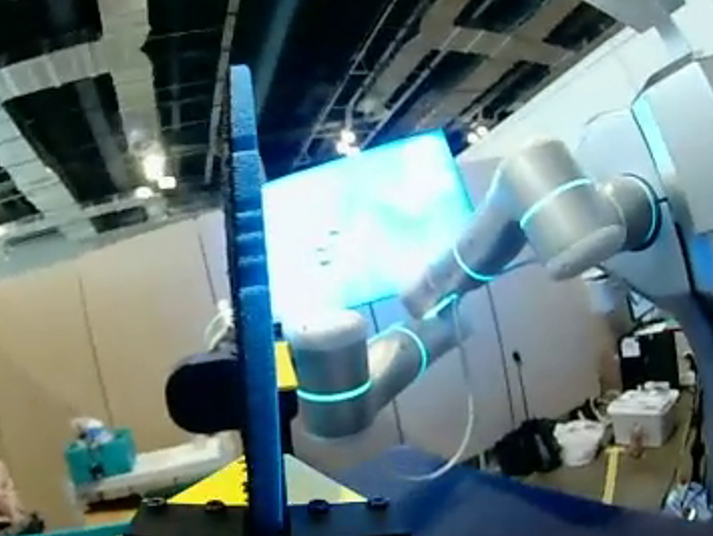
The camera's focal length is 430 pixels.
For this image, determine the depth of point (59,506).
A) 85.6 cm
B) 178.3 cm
B
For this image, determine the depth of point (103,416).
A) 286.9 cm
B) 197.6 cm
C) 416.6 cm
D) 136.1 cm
B
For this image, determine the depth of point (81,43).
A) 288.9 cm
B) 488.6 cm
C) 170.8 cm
A
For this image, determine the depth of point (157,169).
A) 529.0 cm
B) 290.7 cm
A
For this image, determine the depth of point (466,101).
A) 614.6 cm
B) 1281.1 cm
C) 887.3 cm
A
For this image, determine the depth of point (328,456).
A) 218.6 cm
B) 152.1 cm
A
